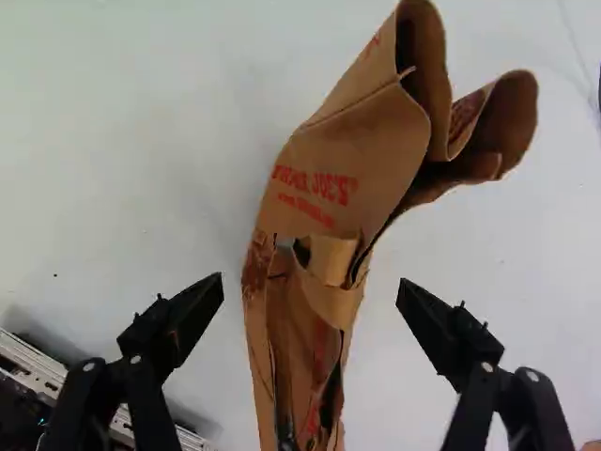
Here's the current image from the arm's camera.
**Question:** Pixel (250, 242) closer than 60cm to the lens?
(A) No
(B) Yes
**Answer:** (B) Yes

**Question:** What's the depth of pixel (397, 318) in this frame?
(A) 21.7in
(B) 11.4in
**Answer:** (A) 21.7in

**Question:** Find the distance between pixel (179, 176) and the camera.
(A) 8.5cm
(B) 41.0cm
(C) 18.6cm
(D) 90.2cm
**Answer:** (B) 41.0cm

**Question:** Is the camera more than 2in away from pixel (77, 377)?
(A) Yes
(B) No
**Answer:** (A) Yes

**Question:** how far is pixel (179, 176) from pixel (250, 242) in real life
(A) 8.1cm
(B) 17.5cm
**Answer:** (B) 17.5cm

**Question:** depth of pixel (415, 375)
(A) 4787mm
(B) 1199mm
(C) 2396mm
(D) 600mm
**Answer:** (D) 600mm

